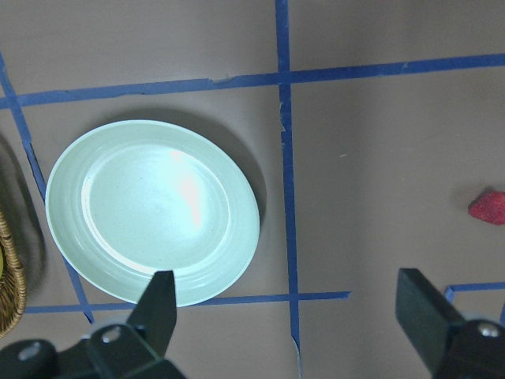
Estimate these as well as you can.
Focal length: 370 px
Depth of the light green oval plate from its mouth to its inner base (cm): 1.9
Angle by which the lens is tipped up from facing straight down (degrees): 25
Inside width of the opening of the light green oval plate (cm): 18.7
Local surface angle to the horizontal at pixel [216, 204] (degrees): 7
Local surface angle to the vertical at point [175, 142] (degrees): 63
